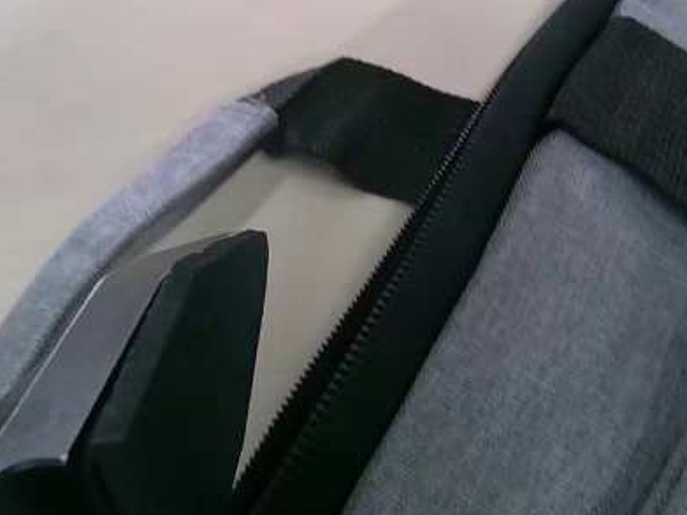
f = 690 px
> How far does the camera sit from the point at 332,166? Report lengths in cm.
16.6 cm
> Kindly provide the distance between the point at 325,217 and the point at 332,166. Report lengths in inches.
0.5 in
